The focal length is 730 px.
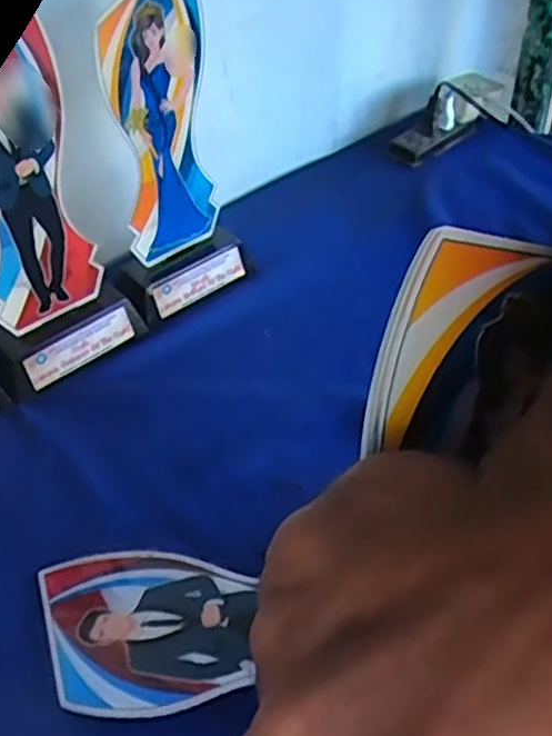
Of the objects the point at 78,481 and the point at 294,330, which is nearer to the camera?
the point at 78,481

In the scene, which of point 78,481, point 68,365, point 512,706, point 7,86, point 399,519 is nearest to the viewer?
point 512,706

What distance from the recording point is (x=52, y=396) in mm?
612

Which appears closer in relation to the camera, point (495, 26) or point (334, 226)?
point (334, 226)

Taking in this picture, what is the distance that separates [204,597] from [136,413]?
0.187 m

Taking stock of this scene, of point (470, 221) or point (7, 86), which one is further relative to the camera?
point (470, 221)

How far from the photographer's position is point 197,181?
656 mm

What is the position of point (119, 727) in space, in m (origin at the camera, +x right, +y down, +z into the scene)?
(-0.087, 0.199, 0.411)

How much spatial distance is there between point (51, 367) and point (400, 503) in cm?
49.9

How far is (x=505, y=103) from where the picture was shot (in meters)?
0.865

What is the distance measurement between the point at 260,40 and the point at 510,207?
32.7 cm

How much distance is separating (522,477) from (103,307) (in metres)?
0.524

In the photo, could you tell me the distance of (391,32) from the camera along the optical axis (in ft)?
2.797

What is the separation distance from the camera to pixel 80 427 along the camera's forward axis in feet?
1.915

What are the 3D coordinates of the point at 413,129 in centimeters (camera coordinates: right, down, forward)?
(16.3, -28.2, 85.0)

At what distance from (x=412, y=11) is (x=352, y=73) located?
0.359 ft

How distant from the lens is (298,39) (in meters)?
0.776

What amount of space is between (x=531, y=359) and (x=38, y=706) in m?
0.356

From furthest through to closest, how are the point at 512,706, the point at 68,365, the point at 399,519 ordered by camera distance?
the point at 68,365 → the point at 399,519 → the point at 512,706

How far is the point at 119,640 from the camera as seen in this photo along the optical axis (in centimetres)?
44.8

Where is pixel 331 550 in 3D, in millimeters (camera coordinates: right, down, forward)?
(12, 40, 160)

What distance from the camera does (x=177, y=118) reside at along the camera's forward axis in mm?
601

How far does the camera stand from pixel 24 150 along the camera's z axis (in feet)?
1.717
